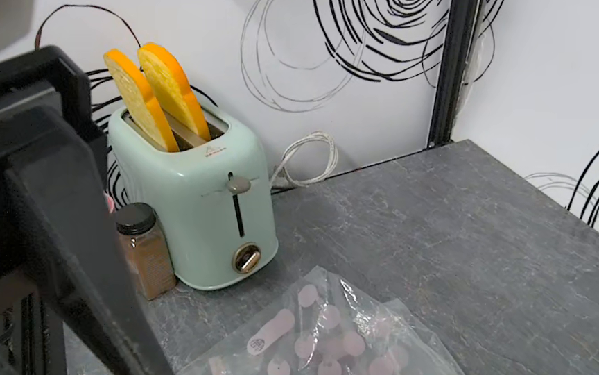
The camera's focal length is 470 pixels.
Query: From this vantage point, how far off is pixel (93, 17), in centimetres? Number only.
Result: 59.5
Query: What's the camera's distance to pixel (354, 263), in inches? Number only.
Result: 23.8
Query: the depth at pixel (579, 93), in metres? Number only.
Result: 0.665
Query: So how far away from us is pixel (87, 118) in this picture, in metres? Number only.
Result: 0.152
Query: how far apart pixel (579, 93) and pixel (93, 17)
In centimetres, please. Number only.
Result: 63.9
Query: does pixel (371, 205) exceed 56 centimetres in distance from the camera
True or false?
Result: true
